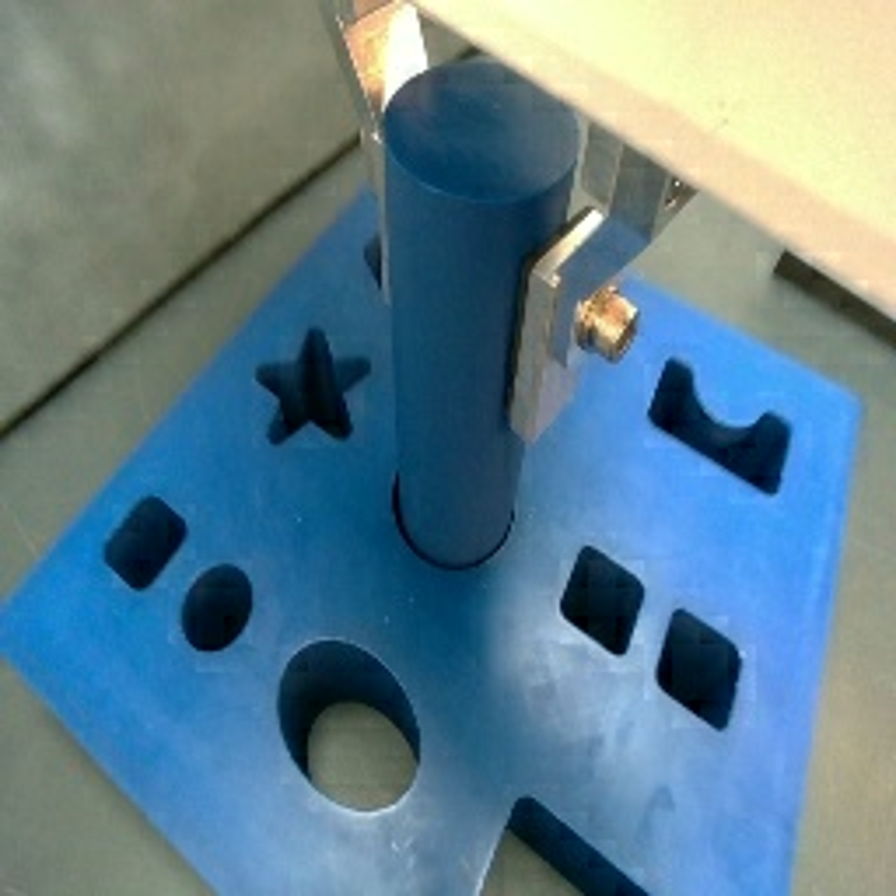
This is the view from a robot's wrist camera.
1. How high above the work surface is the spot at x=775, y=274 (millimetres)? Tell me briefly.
Its height is 0 mm.
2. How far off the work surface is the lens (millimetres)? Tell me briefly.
The camera is at 218 mm.
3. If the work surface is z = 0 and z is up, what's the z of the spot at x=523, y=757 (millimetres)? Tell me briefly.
It's 50 mm up.
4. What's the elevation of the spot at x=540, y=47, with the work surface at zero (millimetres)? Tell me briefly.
Its height is 183 mm.
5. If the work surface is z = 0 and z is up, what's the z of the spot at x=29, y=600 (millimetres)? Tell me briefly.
Its height is 50 mm.
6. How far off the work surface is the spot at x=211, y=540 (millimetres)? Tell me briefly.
Its height is 50 mm.
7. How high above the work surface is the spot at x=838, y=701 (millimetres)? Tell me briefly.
Its height is 0 mm.
